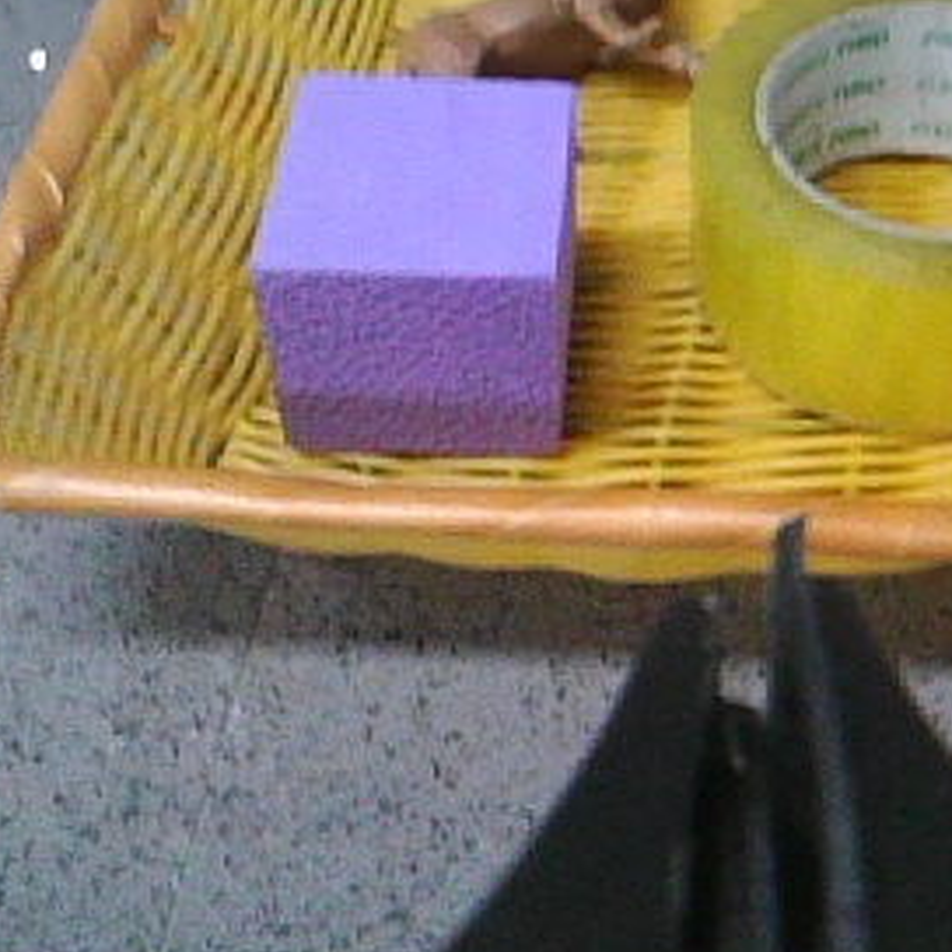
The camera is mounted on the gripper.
The real-world width of the purple sponge block near (414, 243) is close to 6.1 centimetres.
Relative to the camera, the tape near (890, 327) sits at a depth of 35.6 centimetres.
Going straight from the purple sponge block near (414, 243) to the tape near (890, 327) covers 9.8 centimetres.
The purple sponge block near (414, 243) lies at roughly 33.6 centimetres from the camera.
